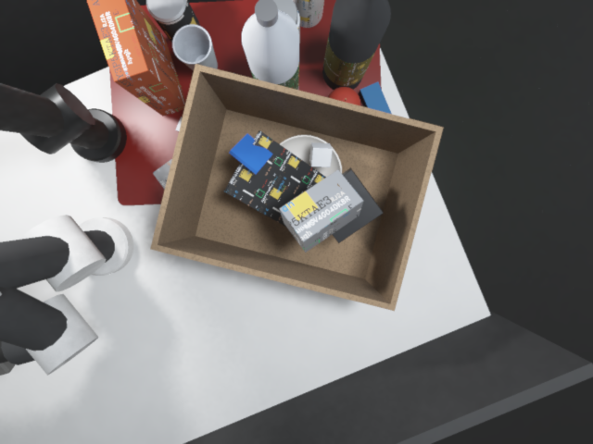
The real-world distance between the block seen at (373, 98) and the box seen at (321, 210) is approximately 13.2 inches.
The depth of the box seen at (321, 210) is 22.2 inches.
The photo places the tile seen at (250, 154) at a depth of 25.7 inches.
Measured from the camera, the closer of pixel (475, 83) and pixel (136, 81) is pixel (136, 81).
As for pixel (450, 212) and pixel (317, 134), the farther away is pixel (450, 212).
